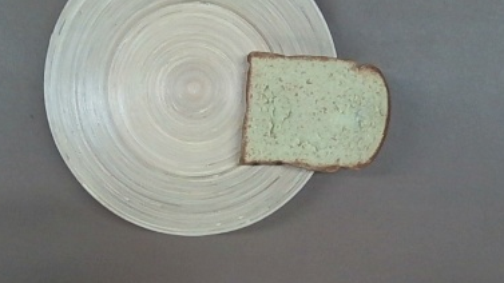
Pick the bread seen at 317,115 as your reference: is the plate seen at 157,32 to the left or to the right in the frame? left
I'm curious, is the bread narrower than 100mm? no
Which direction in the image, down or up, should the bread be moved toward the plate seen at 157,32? up
